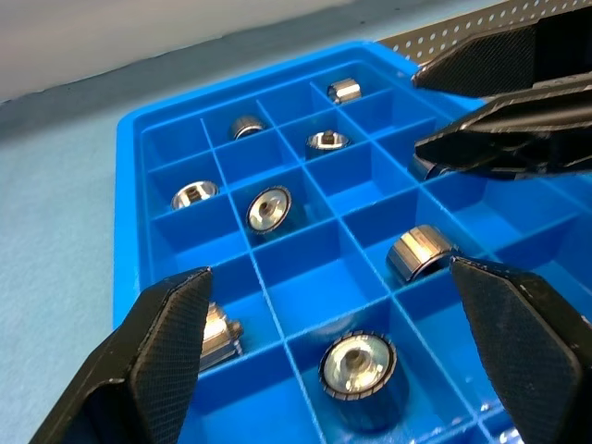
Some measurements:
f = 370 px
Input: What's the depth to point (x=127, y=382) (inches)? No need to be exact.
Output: 2
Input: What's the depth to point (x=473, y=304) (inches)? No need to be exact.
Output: 4
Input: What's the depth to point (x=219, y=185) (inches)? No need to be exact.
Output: 11
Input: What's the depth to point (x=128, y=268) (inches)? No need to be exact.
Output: 7
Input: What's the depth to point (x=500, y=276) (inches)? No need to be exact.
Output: 3
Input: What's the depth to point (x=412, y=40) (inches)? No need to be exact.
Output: 19
